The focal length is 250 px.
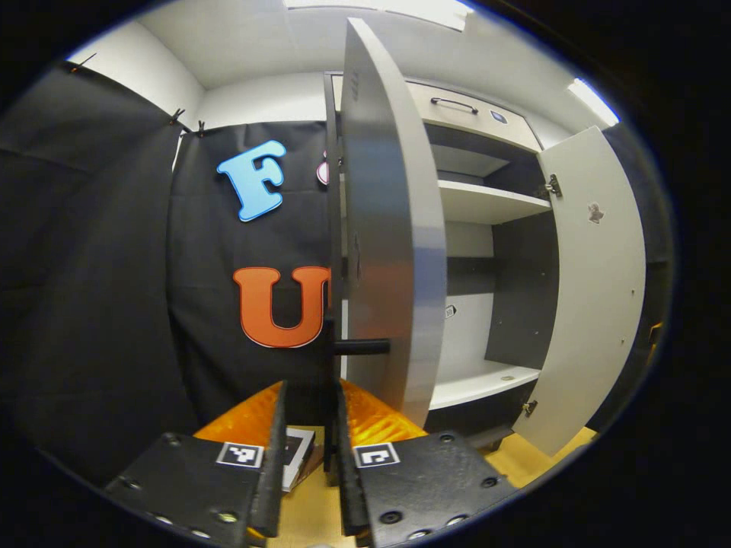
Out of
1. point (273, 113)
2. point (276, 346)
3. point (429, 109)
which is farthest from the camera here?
point (273, 113)

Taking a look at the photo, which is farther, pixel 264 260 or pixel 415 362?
pixel 264 260

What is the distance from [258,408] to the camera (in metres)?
0.094

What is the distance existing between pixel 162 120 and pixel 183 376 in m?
1.050

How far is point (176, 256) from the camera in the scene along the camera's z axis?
0.622 m

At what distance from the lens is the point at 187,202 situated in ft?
2.118

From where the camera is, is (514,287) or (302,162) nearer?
(514,287)

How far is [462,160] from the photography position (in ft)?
1.760

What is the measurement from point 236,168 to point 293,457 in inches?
40.49

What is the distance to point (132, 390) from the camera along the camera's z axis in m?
0.357

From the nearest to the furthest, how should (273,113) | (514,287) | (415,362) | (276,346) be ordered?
1. (415,362)
2. (514,287)
3. (276,346)
4. (273,113)

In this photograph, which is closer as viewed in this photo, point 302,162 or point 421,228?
point 421,228

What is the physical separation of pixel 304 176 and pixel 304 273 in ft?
1.279

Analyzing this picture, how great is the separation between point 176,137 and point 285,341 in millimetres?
940

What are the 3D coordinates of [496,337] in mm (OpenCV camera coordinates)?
(410, 212, 651)

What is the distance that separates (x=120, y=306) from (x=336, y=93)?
0.759 m

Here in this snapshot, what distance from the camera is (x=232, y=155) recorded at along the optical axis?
2.339ft

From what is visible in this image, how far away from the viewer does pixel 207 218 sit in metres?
0.678

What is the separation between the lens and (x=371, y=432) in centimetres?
8.2

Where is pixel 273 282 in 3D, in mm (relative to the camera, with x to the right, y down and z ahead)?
(-287, 31, 727)

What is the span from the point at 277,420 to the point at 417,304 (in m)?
0.088

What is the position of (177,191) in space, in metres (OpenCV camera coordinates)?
(-0.646, -0.346, 0.625)

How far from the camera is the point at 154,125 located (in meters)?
0.425
